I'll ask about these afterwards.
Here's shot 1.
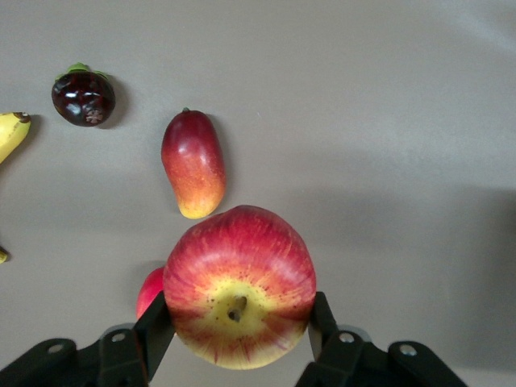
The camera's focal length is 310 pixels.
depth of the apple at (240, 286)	129 mm
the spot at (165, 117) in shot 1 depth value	376 mm
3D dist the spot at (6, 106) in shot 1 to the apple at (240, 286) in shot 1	403 mm
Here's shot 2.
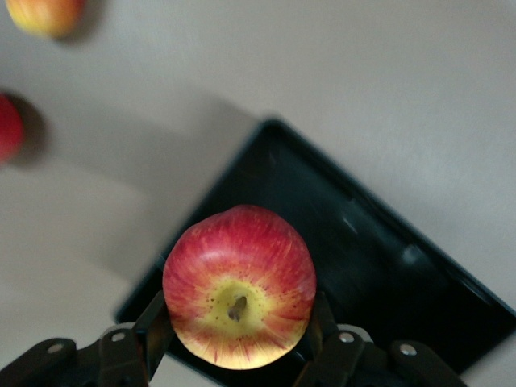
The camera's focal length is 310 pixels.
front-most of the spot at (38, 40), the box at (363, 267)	the spot at (38, 40)
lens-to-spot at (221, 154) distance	347 mm
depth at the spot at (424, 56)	321 mm
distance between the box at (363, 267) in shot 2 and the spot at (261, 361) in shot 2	282 mm
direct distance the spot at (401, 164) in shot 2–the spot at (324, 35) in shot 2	162 mm
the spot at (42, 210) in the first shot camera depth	389 mm
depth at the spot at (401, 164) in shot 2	354 mm
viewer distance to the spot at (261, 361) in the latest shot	135 mm
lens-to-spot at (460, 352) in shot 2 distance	357 mm
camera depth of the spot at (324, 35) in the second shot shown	314 mm
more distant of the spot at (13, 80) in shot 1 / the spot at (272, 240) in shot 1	the spot at (13, 80) in shot 1
